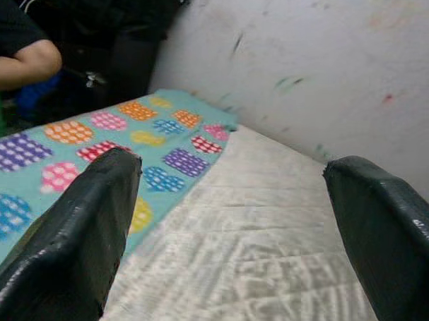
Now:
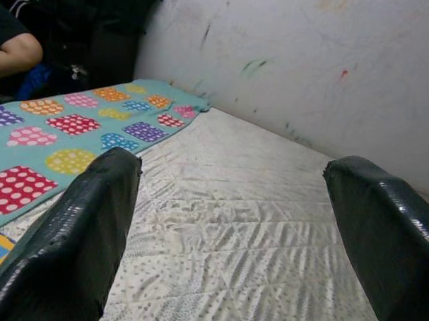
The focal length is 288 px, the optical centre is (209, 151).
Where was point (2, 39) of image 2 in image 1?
[18, 46]
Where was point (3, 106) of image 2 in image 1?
[26, 134]
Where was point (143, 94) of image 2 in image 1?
[169, 110]
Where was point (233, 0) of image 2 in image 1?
[271, 10]
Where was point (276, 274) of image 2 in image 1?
out of view
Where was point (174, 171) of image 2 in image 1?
[231, 218]
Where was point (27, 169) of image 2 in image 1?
hidden
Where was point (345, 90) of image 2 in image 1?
[388, 116]
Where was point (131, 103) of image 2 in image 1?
[160, 122]
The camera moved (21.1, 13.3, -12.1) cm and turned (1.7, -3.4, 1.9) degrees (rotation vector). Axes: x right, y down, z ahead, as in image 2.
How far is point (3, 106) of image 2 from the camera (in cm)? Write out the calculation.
Same point in image 1: (26, 134)
Lens distortion: small
Corrected for the turn = (26, 134) rotated by (-1.7, 3.4, -1.9) degrees = (49, 149)
Parallax in x = 49 − 3 = 46 px
Pixels from centre = 49 − 209 = -160 px
Depth = (focal length × move right − pixels from centre × move ahead) / parallax = (288 × 21.1 − (-160) × (-12.1)) / 46 = (6076.8 − 1936) / 46 = 4140.8 / 46 = 90.0 cm
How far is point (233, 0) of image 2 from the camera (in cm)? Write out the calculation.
Same point in image 1: (271, 10)
Lens distortion: small
Corrected for the turn = (271, 10) rotated by (-1.7, 3.4, -1.9) degrees = (284, 16)
Parallax in x = 284 − 233 = 51 px
Pixels from centre = 284 − 209 = 75 px
Depth = (focal length × move right − pixels from centre × move ahead) / parallax = (288 × 21.1 − 75 × (-12.1)) / 51 = (6076.8 − (-907.5)) / 51 = 6984.3 / 51 = 136.9 cm
